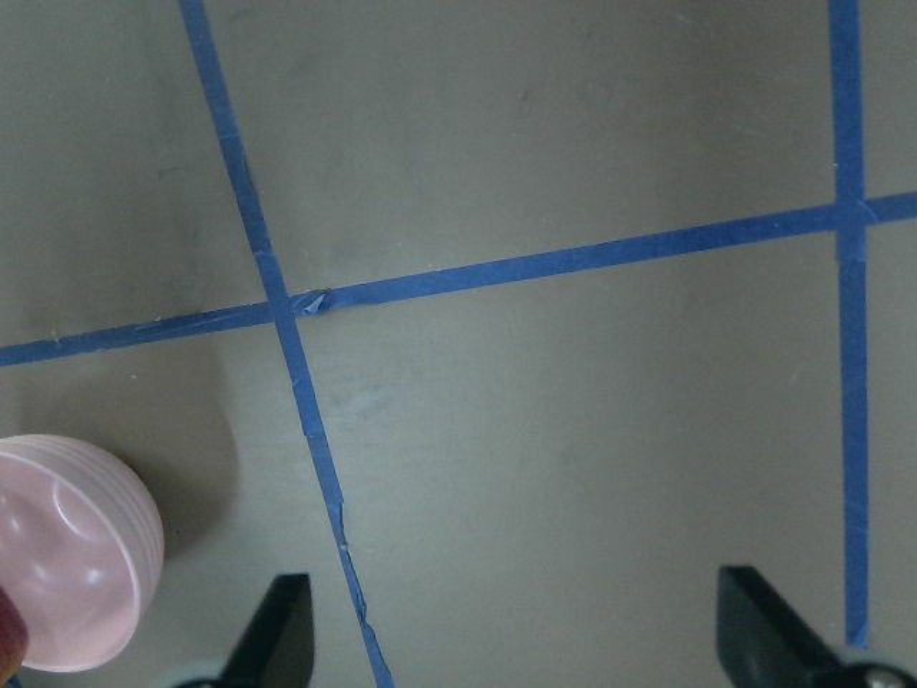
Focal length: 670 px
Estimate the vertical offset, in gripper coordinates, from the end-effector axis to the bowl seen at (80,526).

5.8 centimetres down

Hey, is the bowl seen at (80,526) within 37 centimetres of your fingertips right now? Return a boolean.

true

